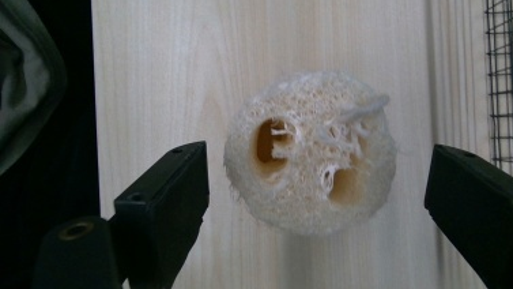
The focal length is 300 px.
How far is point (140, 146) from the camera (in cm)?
17.7
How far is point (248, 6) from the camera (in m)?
0.181
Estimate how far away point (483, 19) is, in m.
0.187
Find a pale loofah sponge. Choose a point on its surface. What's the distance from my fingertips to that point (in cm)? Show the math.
Where the fingertips would meet: pixel (311, 153), depth ≈ 11.2 cm
Pale loofah sponge: pixel (309, 147), depth ≈ 10.2 cm
Forward = object depth − fingertip depth = 10.2 − 11.2 = -1.0 cm
Right of the fingertips ≈ -0.1 cm
Down from the fingertips ≈ -0.2 cm
Distance = √(forward² + right² + down²) = √((-1.0)² + (-0.1)² + (-0.2)²) = 1.0 cm
